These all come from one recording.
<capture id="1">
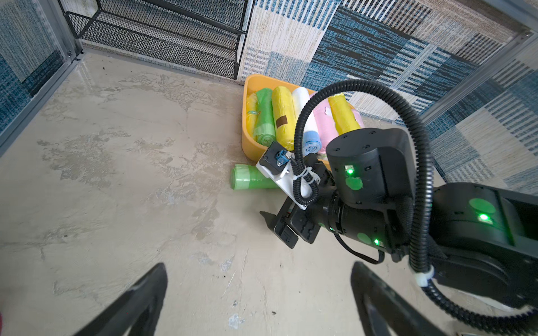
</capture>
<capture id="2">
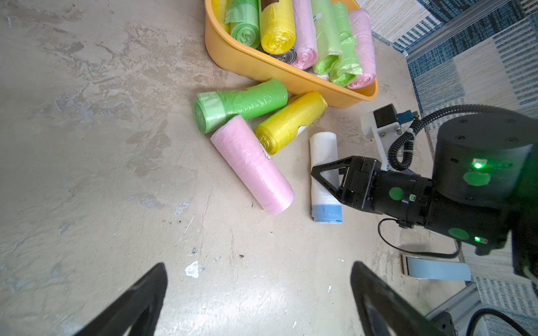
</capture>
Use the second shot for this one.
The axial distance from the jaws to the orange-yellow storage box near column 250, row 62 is 23.8 centimeters.
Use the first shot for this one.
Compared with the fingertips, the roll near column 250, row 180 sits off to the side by 1.8 centimeters to the left.
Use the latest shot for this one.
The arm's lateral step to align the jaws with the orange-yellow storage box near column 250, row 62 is 1.4 centimeters to the left.
